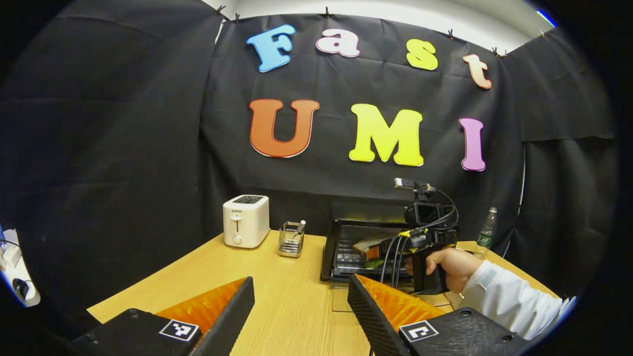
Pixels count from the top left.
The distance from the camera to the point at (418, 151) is 88.5cm.
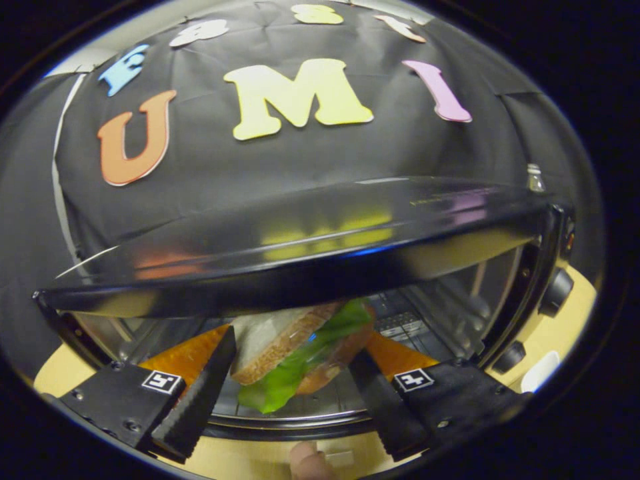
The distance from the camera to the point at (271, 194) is 47.8cm.
